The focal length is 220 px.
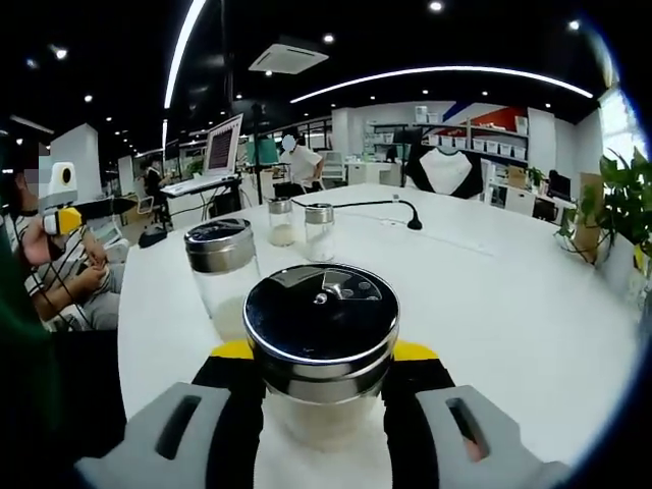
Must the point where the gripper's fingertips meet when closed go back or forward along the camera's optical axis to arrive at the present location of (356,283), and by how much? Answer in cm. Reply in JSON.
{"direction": "back", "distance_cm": 4.8}

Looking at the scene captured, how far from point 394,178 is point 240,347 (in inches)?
169.48

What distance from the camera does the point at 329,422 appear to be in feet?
0.22

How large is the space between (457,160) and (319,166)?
1.72 m

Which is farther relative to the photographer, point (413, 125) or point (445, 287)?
point (413, 125)

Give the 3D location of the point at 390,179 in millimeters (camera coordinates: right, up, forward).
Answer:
(1275, 1226, 3864)

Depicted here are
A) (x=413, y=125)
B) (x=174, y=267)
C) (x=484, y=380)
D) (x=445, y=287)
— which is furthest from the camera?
(x=413, y=125)

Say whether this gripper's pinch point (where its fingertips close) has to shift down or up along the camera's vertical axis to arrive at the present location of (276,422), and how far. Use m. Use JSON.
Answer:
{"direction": "down", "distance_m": 0.077}

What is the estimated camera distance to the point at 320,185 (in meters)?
2.59

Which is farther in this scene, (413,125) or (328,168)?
(413,125)

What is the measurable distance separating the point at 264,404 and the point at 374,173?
12.111 ft

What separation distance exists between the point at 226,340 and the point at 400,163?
4.45 metres

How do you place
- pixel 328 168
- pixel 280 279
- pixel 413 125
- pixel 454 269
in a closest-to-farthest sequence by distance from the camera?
1. pixel 280 279
2. pixel 454 269
3. pixel 328 168
4. pixel 413 125

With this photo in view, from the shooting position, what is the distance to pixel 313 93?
159.55 inches

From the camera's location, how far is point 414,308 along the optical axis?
0.754ft

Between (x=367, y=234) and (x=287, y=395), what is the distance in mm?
409

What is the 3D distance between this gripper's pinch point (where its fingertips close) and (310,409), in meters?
0.07

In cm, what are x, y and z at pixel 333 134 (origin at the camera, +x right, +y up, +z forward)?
(28.1, 327.7, 589.3)

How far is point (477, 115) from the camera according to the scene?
332.3 cm

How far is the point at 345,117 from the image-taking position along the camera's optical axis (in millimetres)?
5516

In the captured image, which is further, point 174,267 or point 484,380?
point 174,267

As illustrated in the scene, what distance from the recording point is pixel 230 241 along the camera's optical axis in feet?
0.42

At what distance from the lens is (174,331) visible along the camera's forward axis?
0.629 ft

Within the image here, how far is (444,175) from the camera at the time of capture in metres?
1.04

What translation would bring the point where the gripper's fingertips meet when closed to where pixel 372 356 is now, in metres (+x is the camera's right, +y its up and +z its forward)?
(0.002, 0.023, -0.073)

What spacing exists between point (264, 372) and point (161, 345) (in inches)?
8.00

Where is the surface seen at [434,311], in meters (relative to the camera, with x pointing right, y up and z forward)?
(0.130, -0.080, 0.220)
